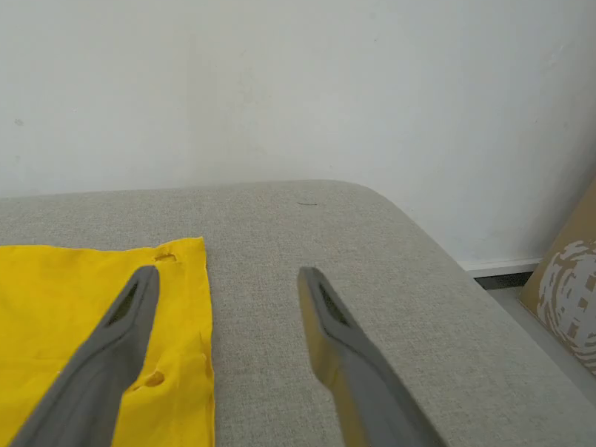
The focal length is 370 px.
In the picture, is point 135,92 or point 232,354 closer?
point 232,354

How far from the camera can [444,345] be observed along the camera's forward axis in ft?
0.837

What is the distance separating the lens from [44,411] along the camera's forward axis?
0.056 meters

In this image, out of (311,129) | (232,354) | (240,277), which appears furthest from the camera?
(311,129)

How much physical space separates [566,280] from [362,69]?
525 millimetres

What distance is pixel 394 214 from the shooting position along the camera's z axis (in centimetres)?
41.7

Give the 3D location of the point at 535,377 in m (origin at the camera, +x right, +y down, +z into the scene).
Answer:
(0.147, 0.096, 0.250)

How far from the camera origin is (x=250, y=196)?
398mm

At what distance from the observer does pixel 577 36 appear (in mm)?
569

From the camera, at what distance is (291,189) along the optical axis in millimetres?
431

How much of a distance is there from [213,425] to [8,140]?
1.550 feet

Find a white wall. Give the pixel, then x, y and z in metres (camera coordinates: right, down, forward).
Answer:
(203, 77), at (-0.121, -0.188, 0.455)

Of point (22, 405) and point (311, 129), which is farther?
point (311, 129)

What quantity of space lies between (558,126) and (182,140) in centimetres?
59.7

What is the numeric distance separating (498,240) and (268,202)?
0.569 m

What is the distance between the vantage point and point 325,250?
32.1 centimetres

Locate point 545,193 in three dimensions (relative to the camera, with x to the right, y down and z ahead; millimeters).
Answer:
(440, -54, 735)

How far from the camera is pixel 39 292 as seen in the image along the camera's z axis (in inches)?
8.57
